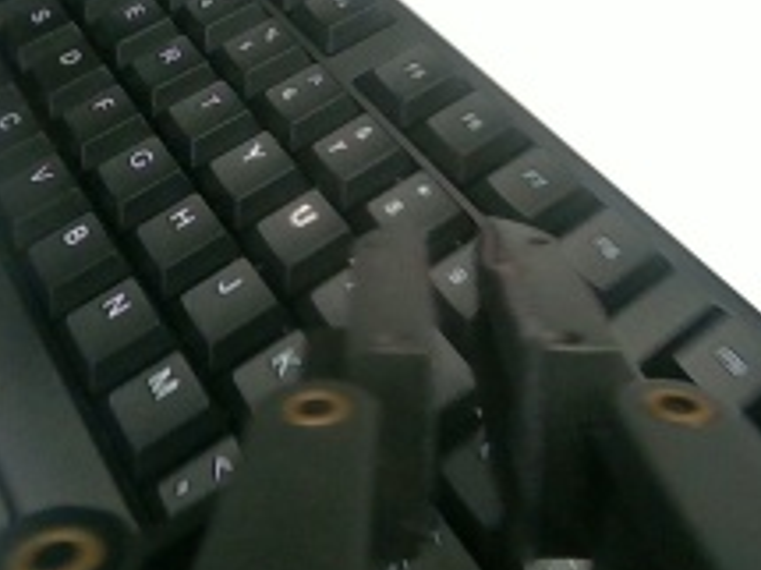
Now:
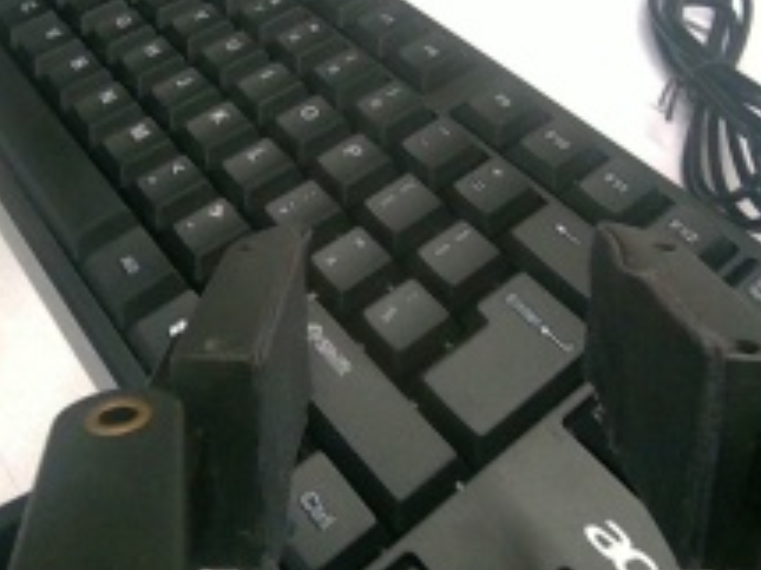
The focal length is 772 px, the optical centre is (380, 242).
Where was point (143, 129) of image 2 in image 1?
[167, 374]
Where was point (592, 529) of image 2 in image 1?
out of view
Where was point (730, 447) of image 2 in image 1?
on the gripper
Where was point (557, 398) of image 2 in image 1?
out of view
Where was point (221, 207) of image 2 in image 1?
hidden
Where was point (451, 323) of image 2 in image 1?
out of view
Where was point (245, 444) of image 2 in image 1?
on the gripper
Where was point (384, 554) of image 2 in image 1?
out of view
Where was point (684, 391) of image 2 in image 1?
on the gripper
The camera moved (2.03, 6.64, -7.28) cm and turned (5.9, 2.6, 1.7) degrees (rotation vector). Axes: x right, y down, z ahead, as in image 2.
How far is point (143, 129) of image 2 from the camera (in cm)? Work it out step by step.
Same point in image 1: (167, 374)
Lens distortion: small
Corrected for the turn = (167, 374) rotated by (-5.9, -2.6, -1.7) degrees = (129, 467)
Shift in y = 467 - 129 = 338 px
Pixels from centre = 467 - 242 = 225 px
Depth = (focal length * move down - pixels from centre * move ahead) / shift = (772 * 6.64 - 225 * (-7.28)) / 338 = (5126.08 - (-1638)) / 338 = 6764.08 / 338 = 20.0 cm
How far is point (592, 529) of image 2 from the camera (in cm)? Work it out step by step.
Same point in image 1: out of view, so can't triangulate
Depth ≈ 13.4 cm
